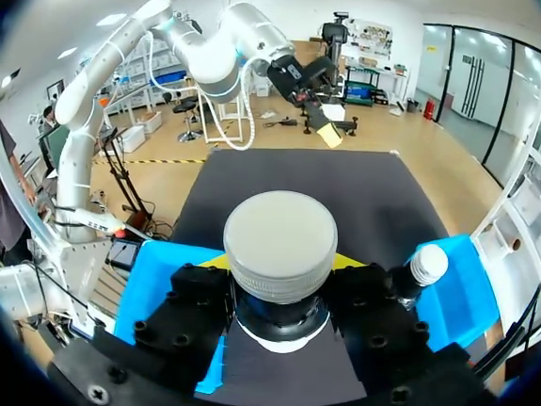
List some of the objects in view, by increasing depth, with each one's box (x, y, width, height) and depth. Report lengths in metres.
blue plastic bin: [115, 241, 110, 153], 0.258 m
white storage bin: [121, 125, 25, 29], 1.978 m
black stool: [163, 92, 40, 50], 2.050 m
white storage bin: [137, 111, 25, 24], 2.331 m
blue plastic bin: [150, 71, 36, 15], 3.137 m
white pegboard: [342, 19, 51, 42], 3.217 m
cardboard box: [293, 41, 53, 34], 3.260 m
red fire extinguisher: [423, 99, 12, 22], 3.327 m

